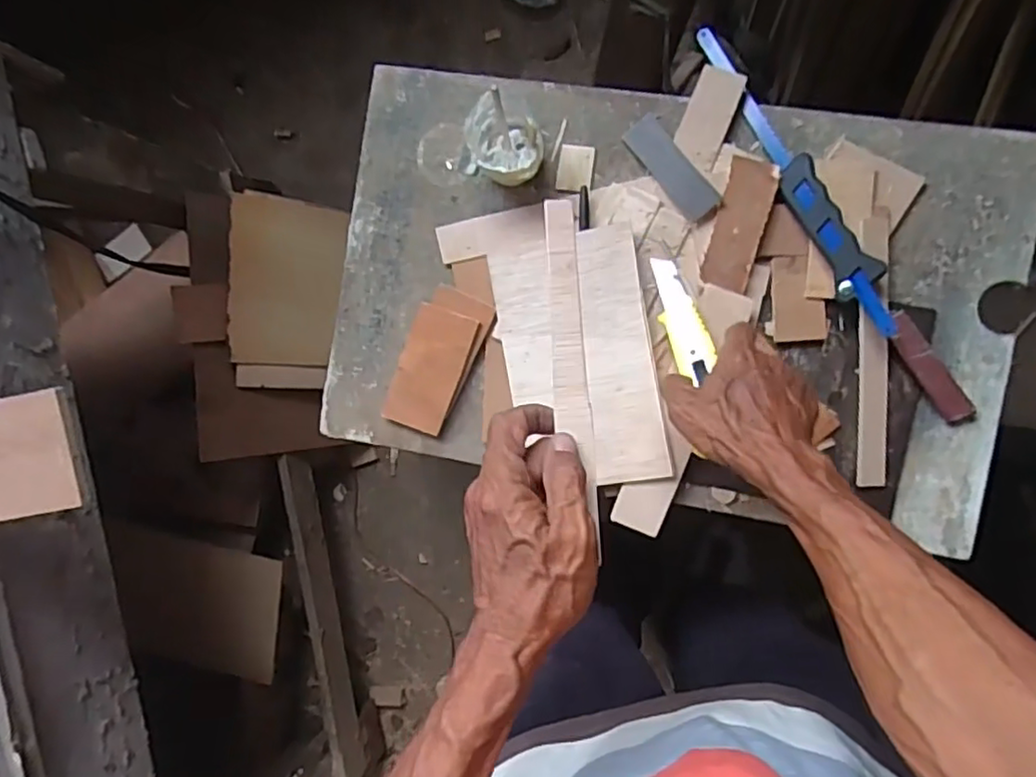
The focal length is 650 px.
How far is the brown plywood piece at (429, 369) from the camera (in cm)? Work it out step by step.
Endpoints: (453, 311), (408, 428)
Physical span ≈ 11.3 cm
Span in the image = sqrt((453 - 408)^2 + (428 - 311)^2) = 125 px
Distance from the camera = focal length * physical span / span in the image = 650 * 11.3 / 125 = 58.8 cm
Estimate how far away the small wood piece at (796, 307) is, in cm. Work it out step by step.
Endpoints: (796, 256), (801, 342)
Physical span ≈ 7.2 cm
Span in the image = sqrt((801 - 796)^2 + (342 - 256)^2) = 86 px
Distance from the camera = focal length * physical span / span in the image = 650 * 7.2 / 86 = 54.4 cm
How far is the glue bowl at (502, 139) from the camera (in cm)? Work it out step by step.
Endpoints: (470, 111), (537, 173)
Physical span ≈ 7.8 cm
Span in the image = sqrt((537 - 470)^2 + (173 - 111)^2) = 91 px
Distance from the camera = focal length * physical span / span in the image = 650 * 7.8 / 91 = 55.7 cm
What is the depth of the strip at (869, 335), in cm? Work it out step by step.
Endpoints: (874, 211), (873, 487)
Physical span ≈ 22.5 cm
Span in the image = sqrt((874 - 873)^2 + (487 - 211)^2) = 276 px
Distance from the camera = focal length * physical span / span in the image = 650 * 22.5 / 276 = 53.0 cm
